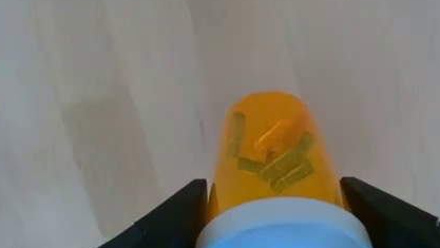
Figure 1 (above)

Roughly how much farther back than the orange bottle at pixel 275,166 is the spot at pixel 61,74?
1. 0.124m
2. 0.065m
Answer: 1
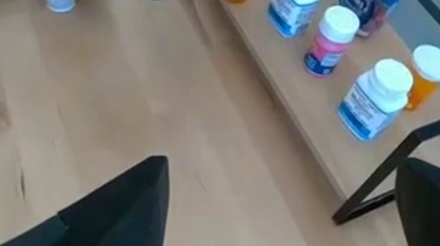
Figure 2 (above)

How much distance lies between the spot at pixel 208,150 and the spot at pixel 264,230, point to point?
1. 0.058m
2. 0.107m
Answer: 2
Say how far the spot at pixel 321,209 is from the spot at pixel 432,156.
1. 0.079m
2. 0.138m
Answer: 2
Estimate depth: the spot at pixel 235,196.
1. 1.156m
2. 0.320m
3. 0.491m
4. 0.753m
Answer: 3
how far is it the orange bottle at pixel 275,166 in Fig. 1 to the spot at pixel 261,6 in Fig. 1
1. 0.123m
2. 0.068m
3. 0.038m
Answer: 1
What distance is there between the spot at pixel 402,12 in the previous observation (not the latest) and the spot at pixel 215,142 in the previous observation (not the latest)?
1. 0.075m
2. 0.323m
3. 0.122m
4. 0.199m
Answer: 3
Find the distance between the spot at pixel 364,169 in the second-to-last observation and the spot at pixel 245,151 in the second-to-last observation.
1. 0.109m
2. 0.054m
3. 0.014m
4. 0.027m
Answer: 1
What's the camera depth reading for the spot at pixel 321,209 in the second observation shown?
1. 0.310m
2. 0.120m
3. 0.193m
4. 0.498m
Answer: 4
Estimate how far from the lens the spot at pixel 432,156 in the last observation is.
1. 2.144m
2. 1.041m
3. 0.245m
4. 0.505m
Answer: 4
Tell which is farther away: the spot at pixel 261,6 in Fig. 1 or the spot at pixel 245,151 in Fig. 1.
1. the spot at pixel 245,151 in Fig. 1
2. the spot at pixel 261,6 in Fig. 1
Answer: 2
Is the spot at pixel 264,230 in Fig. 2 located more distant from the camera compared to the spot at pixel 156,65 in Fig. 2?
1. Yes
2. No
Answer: 2
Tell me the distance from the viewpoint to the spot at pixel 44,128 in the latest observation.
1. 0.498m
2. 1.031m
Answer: 1
